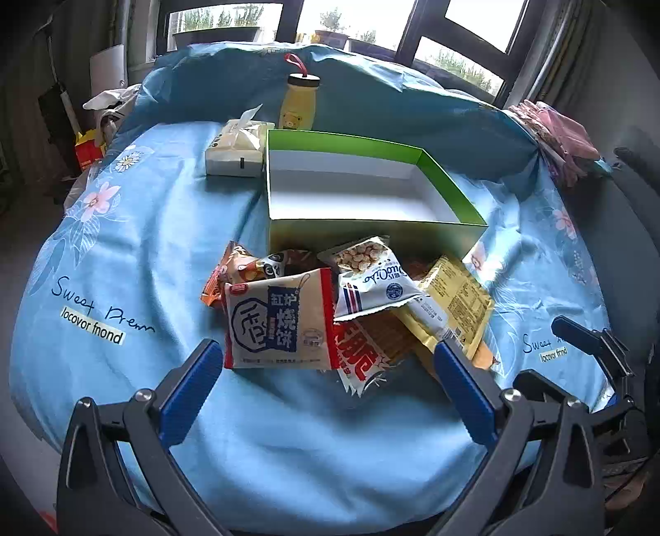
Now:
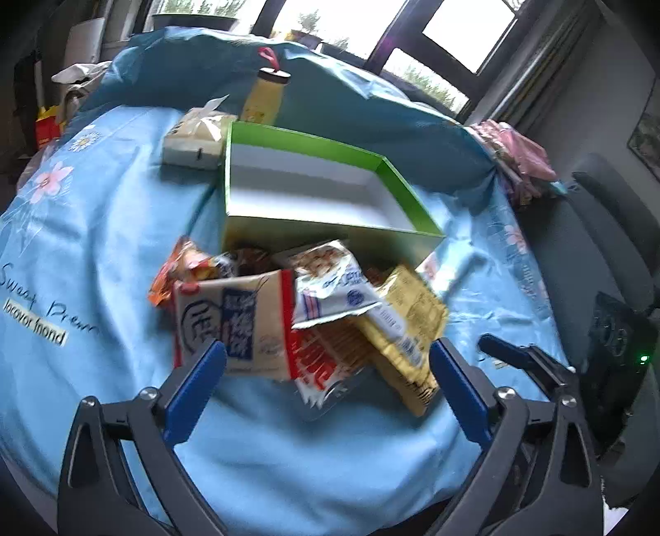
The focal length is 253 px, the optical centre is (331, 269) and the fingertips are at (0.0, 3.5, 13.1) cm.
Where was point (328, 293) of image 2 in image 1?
[369, 287]
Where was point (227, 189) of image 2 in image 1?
[269, 194]
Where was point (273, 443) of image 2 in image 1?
[313, 430]
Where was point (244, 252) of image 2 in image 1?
[288, 253]
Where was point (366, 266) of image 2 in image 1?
[410, 259]
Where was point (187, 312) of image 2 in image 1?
[237, 310]
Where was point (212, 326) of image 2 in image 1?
[259, 322]
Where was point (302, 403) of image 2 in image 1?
[344, 391]
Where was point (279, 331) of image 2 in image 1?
[321, 325]
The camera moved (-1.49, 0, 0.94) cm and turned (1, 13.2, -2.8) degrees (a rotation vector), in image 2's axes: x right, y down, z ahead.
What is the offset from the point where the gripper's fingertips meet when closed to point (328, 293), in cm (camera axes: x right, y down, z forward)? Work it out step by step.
Match in image 1: (369, 287)
Lens distortion: small
Corrected for the turn = (369, 287) rotated by (-1, -13.2, 2.8) degrees = (309, 292)
Disparity in x = 309 − 328 = -19 px
Pixels from centre = 309 − 331 = -22 px
Depth = (focal length × move right − pixels from centre × move ahead) / disparity = (253 × (-1.49) − (-22) × 0.94) / (-19) = (-376.97 − (-20.68)) / (-19) = -356.29 / (-19) = 18.8 cm
Right of the camera = (x − centre x) × depth / focal length = (328 − 331) × 18.8 / 253 = -0.2 cm
Down from the camera = (y − centre y) × depth / focal length = (293 − 269) × 18.8 / 253 = 1.8 cm
From the fingertips = (right, down, depth) − fingertips = (-0.2, 1.8, 18.8) − (0.0, 3.5, 13.1) = (-0.2, -1.7, 5.7) cm
Between the fingers? no
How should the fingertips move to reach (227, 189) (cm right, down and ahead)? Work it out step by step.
Match in image 1: (269, 194)
Lens distortion: too large to triangulate
Estimated depth ≈ 19.6 cm
Right of the camera ≈ -9.0 cm
Down from the camera ≈ -6.9 cm
From the fingertips = (right, down, depth) − fingertips = (-9.0, -6.9, 19.6) − (0.0, 3.5, 13.1) = (-9.0, -10.4, 6.5) cm
Between the fingers? no
